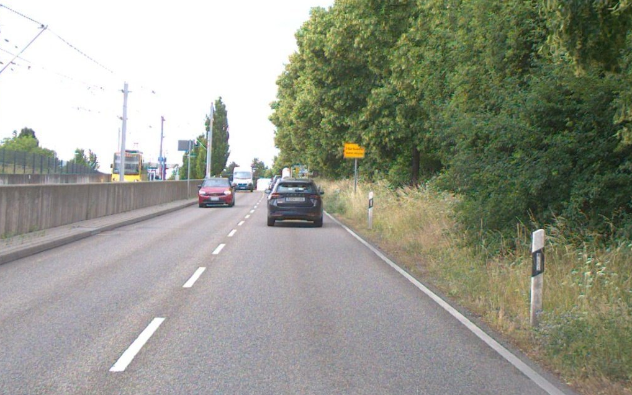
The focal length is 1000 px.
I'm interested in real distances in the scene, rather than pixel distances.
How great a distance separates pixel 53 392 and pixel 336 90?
2860 cm

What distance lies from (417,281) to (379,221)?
1602cm

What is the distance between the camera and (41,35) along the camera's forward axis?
115 feet

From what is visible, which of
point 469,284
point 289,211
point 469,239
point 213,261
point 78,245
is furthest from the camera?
point 289,211

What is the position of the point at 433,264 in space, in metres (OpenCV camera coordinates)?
(2.12, 1.15, 18.11)

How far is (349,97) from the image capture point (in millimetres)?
35383

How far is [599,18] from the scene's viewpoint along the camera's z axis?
861 centimetres

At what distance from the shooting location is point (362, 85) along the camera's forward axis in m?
37.8

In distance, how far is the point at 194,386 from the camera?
744 cm

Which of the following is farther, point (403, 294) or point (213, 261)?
point (213, 261)

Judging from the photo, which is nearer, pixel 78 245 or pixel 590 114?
pixel 590 114

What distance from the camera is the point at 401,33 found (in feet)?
74.7

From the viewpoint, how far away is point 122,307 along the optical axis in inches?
466

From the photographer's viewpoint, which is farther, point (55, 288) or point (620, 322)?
point (55, 288)

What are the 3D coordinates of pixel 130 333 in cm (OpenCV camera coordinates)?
(-185, 129, 997)

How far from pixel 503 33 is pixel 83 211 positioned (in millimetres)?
15499

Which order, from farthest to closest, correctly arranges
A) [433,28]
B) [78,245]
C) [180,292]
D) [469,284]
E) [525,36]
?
1. [78,245]
2. [433,28]
3. [525,36]
4. [469,284]
5. [180,292]

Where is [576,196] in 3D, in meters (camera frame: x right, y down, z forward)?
(4.01, -0.01, 15.45)

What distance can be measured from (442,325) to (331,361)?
8.69 ft

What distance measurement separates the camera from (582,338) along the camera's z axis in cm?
868

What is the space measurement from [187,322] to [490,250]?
6193 mm

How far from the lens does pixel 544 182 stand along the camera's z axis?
54.3ft

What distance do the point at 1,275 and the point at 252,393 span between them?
9.34 m
